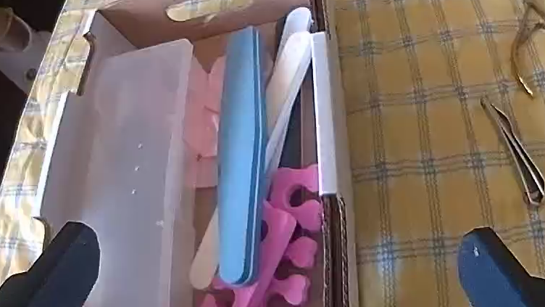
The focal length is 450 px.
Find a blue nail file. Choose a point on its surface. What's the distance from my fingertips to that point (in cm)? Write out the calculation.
Where the fingertips would meet: at (282, 221), depth ≈ 12.9 cm
Blue nail file: at (243, 99), depth ≈ 27.2 cm
Ahead = object depth − fingertip depth = 27.2 − 12.9 = 14.3 cm
Right of the fingertips ≈ -2.3 cm
Down from the fingertips ≈ -3.6 cm
Straight-line distance = √(ahead² + right² + down²) = √(14.3² + (-2.3)² + (-3.6)²) = 14.9 cm
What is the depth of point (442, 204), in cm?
22.9
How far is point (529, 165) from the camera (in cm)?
22.0
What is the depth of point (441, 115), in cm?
25.7
